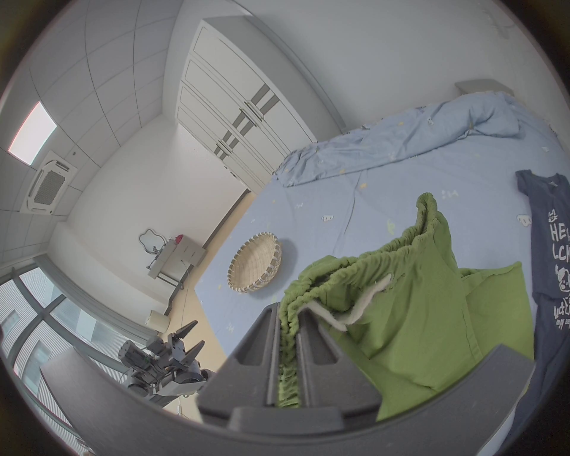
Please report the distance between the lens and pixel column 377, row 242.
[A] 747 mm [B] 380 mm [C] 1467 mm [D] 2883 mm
[B] 380 mm

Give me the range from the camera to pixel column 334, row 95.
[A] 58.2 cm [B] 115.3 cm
[B] 115.3 cm

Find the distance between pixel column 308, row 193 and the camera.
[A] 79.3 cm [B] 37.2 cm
[A] 79.3 cm

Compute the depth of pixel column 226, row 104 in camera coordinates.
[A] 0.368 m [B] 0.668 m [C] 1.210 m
[C] 1.210 m

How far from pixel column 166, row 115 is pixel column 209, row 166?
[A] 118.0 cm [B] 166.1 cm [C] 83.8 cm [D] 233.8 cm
[B] 166.1 cm

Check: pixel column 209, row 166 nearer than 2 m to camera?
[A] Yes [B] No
[B] No

